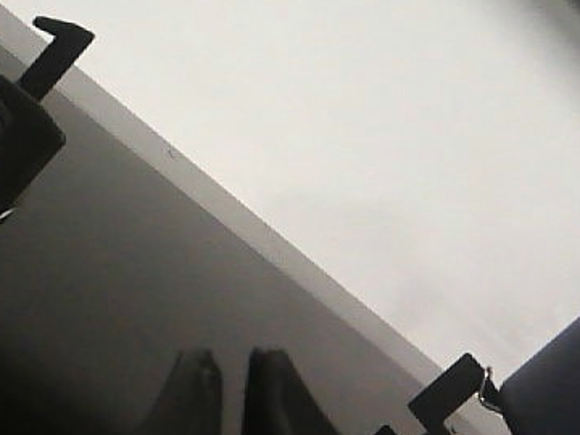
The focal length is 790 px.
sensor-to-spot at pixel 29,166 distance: 258 millimeters
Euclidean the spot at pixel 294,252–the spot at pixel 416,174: 115 millimeters
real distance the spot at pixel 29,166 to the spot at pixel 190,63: 333 millimeters
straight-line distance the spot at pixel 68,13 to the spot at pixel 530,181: 383 millimeters
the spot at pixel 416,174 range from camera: 639 millimeters
